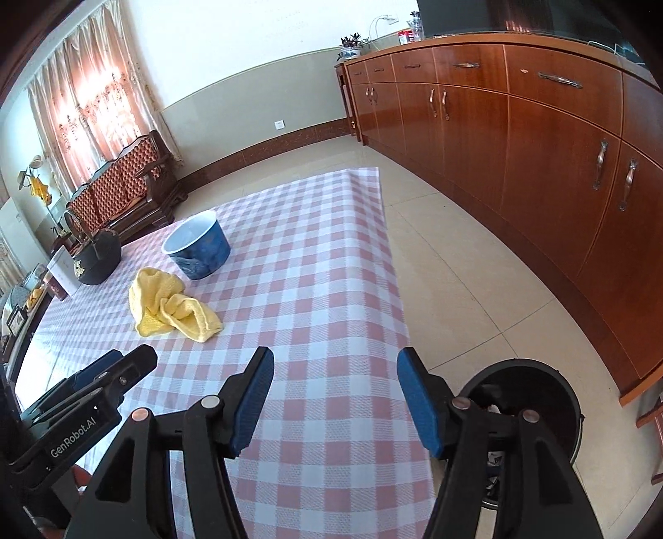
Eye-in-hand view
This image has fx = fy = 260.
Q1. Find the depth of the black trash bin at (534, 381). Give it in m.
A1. 0.31 m

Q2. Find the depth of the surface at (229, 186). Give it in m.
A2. 2.00 m

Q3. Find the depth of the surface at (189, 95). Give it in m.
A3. 1.63 m

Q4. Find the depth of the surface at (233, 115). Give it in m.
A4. 1.93 m

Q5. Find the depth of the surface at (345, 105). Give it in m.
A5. 2.03 m

